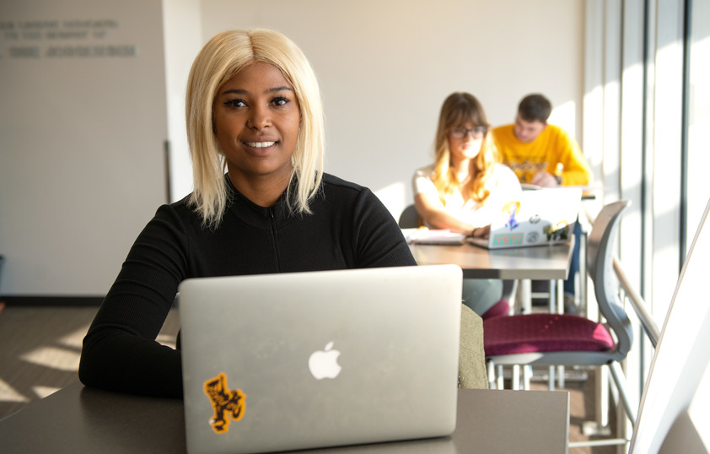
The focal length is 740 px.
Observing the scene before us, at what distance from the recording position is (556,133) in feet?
16.1

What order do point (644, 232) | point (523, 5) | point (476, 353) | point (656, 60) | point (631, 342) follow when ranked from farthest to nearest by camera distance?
point (523, 5) → point (644, 232) → point (656, 60) → point (631, 342) → point (476, 353)

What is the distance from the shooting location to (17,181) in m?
5.57

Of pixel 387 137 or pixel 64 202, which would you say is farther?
pixel 387 137

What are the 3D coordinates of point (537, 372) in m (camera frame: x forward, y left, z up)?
(3.79, -0.94, -0.75)

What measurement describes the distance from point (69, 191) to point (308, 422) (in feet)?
17.1

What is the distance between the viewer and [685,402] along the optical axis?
0.99m

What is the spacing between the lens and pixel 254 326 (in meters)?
0.83

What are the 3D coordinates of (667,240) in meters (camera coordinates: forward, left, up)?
(2.92, -1.24, -0.06)

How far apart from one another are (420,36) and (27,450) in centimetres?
624

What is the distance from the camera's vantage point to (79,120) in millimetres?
5508

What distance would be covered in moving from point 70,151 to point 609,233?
439cm

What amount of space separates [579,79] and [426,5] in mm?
1534

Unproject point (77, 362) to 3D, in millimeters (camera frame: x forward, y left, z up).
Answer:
(4078, 1541, -750)

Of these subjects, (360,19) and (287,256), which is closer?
(287,256)

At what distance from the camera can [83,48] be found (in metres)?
5.45

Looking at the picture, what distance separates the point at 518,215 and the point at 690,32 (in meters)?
1.05

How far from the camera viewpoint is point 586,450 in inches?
111

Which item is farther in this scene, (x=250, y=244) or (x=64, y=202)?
(x=64, y=202)

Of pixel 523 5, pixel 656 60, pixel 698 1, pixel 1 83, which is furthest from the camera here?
pixel 523 5

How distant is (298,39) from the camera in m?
6.89

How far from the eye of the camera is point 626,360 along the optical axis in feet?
10.0

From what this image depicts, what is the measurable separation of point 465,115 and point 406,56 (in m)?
3.71
